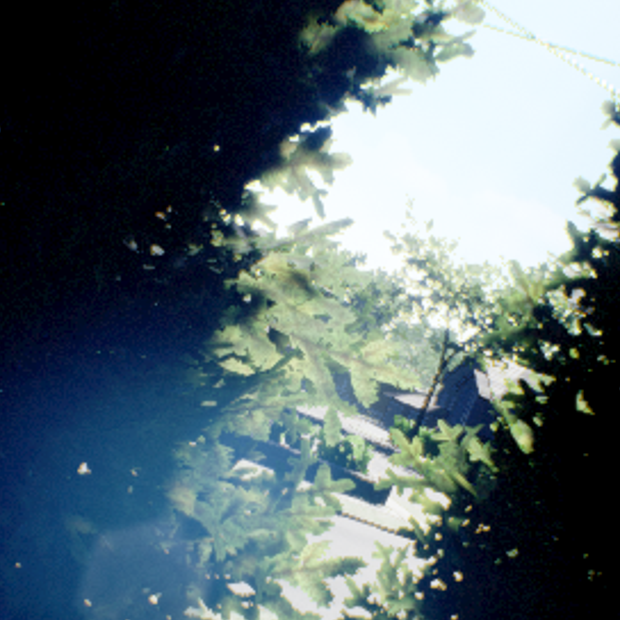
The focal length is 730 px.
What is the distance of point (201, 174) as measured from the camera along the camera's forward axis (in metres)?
4.18

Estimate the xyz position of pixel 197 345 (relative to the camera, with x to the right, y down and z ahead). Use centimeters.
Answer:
(-53, 18, 342)

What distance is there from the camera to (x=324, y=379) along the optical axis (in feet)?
13.6

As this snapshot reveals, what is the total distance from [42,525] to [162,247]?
200 centimetres

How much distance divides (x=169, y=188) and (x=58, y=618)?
2.27 metres

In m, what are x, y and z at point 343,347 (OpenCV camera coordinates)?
(0.19, 0.24, 4.21)

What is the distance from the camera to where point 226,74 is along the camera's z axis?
390 cm

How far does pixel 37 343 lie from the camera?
11.1 feet

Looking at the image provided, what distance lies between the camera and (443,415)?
71015mm

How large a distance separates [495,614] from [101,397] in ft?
11.6

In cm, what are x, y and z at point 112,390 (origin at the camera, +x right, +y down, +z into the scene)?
(-90, 38, 328)

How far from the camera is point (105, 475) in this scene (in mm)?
3080

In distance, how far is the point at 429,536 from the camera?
206 inches

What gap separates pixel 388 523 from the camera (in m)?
21.4

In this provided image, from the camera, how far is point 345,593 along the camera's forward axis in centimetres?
1291

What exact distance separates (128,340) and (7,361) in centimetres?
60
